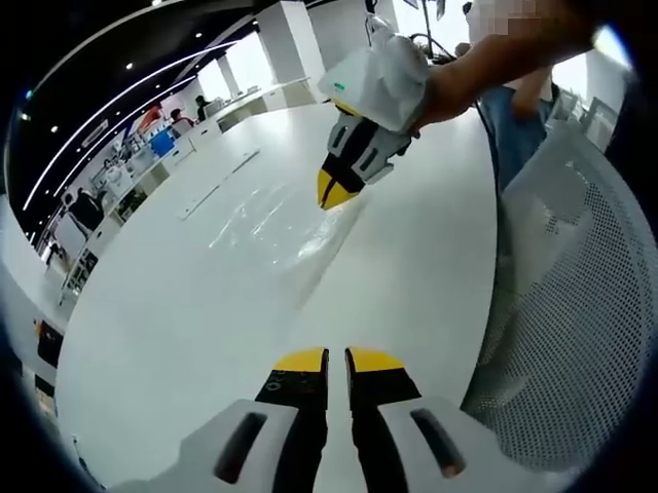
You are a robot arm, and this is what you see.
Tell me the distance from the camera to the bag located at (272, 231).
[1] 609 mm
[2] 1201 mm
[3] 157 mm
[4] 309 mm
[4] 309 mm
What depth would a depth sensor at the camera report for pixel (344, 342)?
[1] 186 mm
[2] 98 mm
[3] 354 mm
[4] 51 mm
[1] 186 mm
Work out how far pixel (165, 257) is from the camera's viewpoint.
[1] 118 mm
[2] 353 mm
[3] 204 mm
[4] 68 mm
[2] 353 mm
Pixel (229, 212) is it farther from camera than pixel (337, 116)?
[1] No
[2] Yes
[1] No
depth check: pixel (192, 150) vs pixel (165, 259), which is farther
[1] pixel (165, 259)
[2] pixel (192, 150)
[2] pixel (192, 150)
